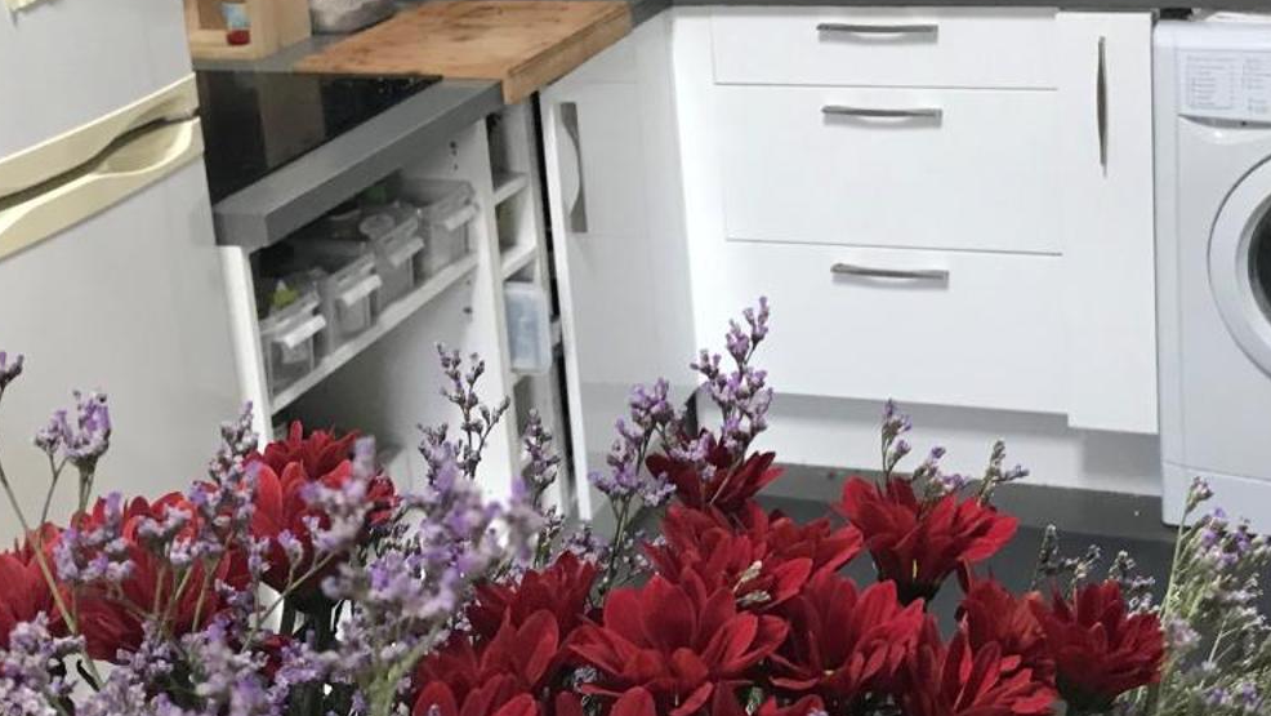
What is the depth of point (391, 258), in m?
2.66
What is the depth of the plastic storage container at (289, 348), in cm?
239.3
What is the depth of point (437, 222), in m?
2.79
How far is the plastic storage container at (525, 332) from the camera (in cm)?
299.2
